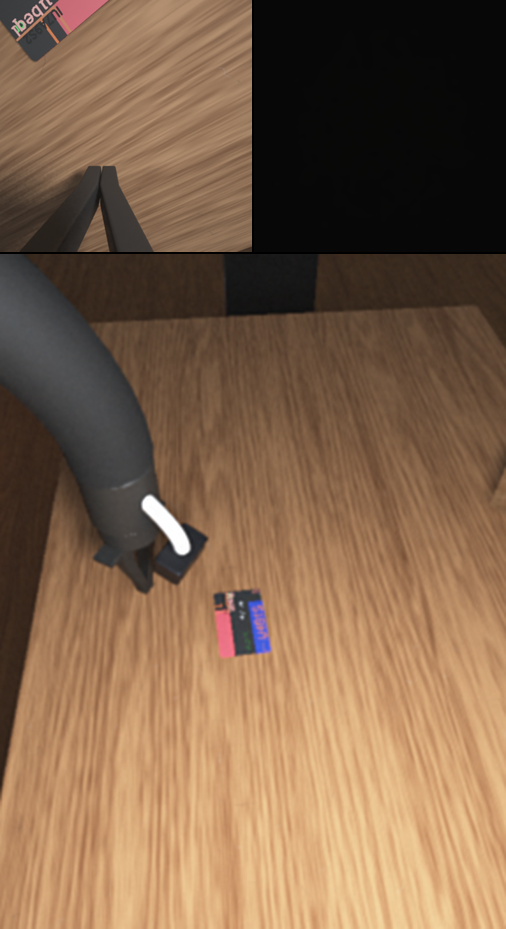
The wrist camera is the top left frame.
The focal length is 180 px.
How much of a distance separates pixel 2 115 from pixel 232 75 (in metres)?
0.143

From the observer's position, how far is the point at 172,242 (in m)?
0.150

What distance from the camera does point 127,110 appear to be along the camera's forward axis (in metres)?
0.114

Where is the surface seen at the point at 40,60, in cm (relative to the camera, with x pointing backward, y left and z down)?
(-10.3, 5.0, -3.8)

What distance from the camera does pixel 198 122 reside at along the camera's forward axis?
0.117 meters

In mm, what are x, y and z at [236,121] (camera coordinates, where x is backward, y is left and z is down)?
(-117, -68, -2)

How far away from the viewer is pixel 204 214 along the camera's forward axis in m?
0.141

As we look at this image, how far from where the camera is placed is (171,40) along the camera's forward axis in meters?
0.102

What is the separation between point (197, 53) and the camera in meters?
0.104

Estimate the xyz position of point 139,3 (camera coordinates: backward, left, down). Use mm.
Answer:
(-96, -7, -64)

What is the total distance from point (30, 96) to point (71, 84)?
0.027 meters

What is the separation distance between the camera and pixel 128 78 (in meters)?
0.108

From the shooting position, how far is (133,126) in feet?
0.385

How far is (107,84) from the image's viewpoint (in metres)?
0.109

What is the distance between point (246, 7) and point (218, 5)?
15mm
